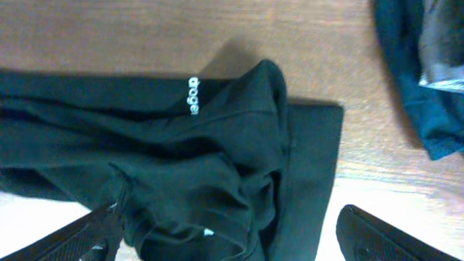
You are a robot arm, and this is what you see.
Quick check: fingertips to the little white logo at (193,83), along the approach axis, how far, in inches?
7.6
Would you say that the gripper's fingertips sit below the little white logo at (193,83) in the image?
yes
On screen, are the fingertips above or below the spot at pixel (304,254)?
above
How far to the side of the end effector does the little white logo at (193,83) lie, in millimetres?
left by 42
